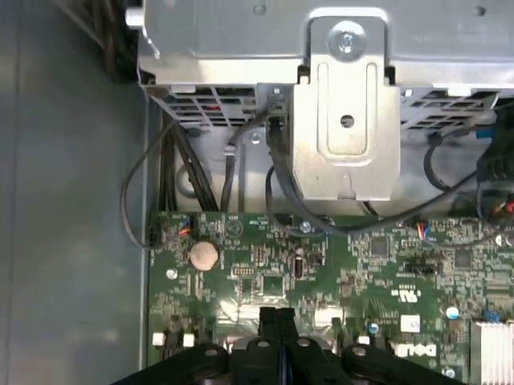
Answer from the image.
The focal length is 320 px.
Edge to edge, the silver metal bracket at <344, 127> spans 0.048 meters.
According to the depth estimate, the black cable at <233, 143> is 0.238 meters from the camera.
